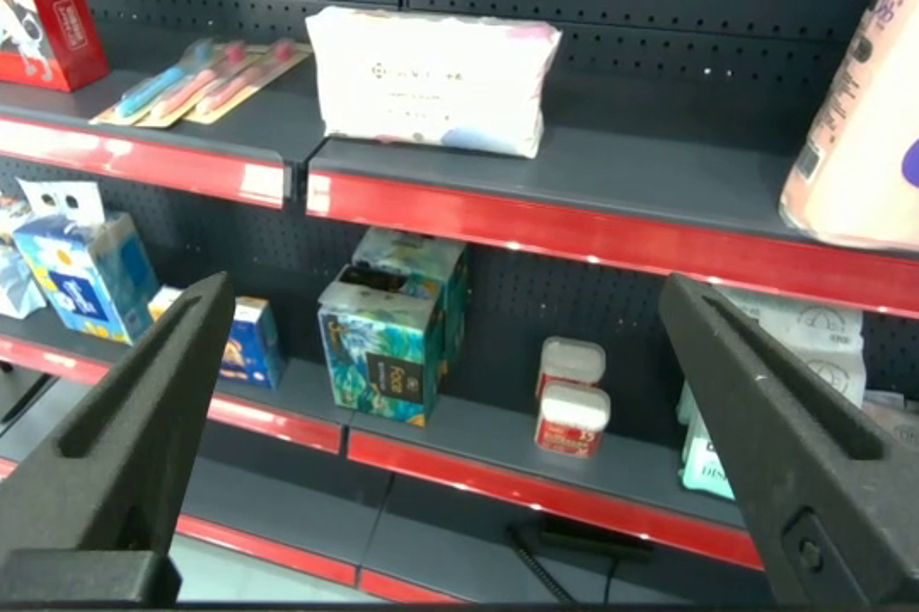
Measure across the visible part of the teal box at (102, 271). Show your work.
Real size ≈ 15.9 cm
Edge pixels: (48, 298), (143, 251)
Size in pixels = sqrt((143 - 48)^2 + (298 - 251)^2) = 106 px
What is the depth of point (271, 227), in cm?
87.7
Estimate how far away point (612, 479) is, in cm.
69.0
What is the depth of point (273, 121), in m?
0.530
